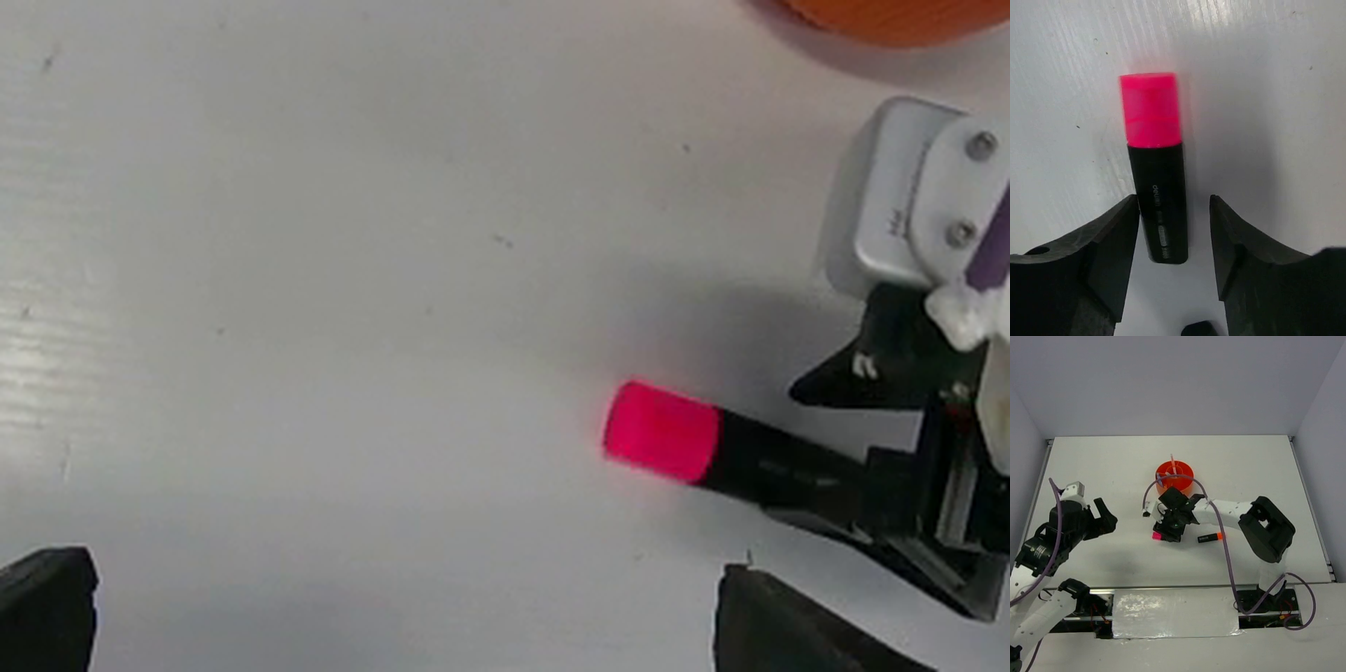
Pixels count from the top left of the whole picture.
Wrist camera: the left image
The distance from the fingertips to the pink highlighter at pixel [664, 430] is 233 millimeters.
